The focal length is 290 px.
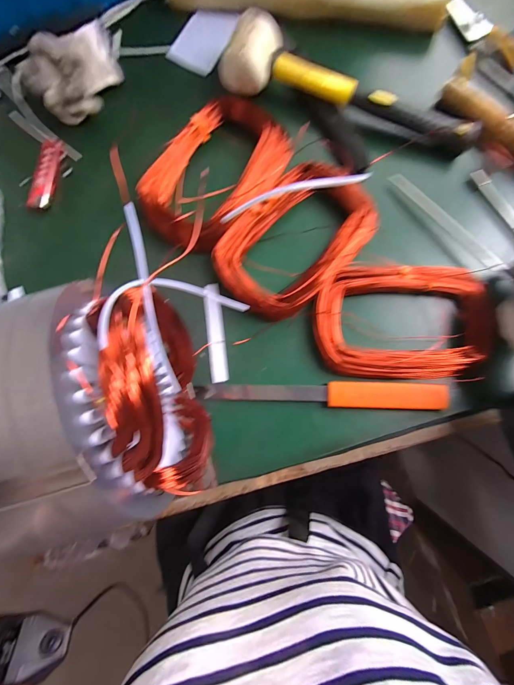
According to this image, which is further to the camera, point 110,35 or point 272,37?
point 110,35

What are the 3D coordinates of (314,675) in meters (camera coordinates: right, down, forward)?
(0.036, 0.208, 0.164)

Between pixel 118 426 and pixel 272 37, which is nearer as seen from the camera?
pixel 118 426

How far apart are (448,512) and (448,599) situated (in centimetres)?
33.2

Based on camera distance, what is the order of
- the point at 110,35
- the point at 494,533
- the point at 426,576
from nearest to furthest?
the point at 110,35 < the point at 494,533 < the point at 426,576

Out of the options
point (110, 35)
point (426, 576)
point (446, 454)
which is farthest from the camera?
point (426, 576)

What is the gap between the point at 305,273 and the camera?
1.063 feet

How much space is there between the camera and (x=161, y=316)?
0.755ft

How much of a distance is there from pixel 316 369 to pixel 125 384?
8.30 inches

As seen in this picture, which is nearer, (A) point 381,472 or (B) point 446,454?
(B) point 446,454

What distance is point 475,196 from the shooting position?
1.098 feet

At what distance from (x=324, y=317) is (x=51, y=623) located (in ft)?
1.030

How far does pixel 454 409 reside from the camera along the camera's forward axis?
0.933 ft

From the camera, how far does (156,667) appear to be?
18.5 centimetres

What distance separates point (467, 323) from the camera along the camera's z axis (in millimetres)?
298

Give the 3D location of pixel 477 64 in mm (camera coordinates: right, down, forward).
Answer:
(256, -318, 354)

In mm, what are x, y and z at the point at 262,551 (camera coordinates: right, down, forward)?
(7, 220, 288)

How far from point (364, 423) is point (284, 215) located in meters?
0.247

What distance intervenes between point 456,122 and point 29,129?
504 millimetres

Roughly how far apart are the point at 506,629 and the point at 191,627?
3.229 ft

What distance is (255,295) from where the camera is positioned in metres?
0.321

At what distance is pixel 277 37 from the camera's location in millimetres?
346

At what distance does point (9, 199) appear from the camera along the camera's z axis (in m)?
0.381
